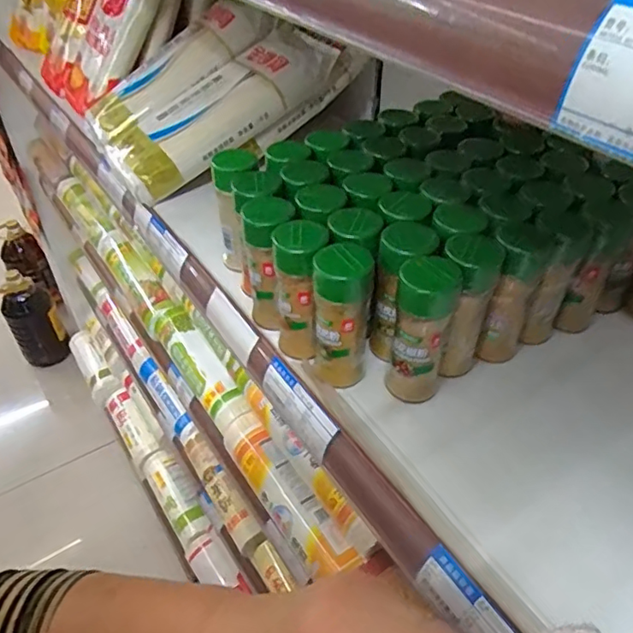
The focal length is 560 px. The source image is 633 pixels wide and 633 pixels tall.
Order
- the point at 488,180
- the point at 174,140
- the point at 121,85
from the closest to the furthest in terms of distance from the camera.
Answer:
1. the point at 488,180
2. the point at 174,140
3. the point at 121,85

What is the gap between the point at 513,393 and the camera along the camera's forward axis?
0.432 meters

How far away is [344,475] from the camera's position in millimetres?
397

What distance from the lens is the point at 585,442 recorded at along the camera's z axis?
402 millimetres

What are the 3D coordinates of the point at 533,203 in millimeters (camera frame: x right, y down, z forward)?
(171, -89, 446)

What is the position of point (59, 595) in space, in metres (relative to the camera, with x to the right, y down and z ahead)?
(-0.144, 0.157, 0.311)

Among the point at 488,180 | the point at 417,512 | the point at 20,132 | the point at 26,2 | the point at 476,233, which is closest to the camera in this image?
the point at 417,512

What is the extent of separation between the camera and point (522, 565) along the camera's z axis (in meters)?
0.331

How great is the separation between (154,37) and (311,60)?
0.927ft

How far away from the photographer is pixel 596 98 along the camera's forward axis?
13.9cm

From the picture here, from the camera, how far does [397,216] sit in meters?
0.421

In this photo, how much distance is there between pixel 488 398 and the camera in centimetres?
42.8

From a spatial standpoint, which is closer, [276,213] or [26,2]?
[276,213]

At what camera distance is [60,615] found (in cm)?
29.6

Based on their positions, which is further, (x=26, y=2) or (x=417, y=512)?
(x=26, y=2)

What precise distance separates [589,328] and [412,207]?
0.654ft

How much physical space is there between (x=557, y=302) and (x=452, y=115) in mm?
236

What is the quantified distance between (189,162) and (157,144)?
1.70 inches

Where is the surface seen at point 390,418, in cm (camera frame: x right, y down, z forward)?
(5.5, 7.6, 41.4)

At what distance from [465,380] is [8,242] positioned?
1.895 meters

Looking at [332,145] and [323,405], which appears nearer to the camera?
[323,405]

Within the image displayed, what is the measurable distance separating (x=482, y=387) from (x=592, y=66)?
325mm

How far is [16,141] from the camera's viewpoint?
1.254 m
